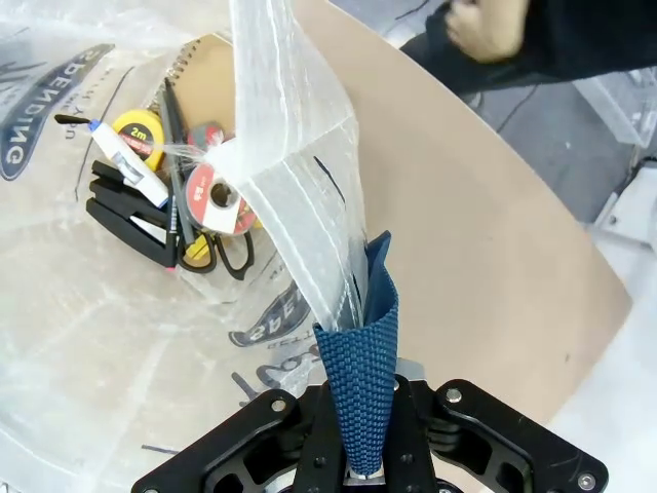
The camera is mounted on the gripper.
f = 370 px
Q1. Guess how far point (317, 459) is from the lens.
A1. 7.8 centimetres.

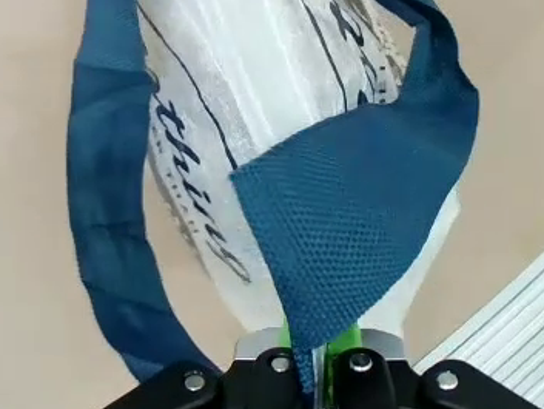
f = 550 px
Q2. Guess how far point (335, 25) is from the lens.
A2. 13.6 centimetres.

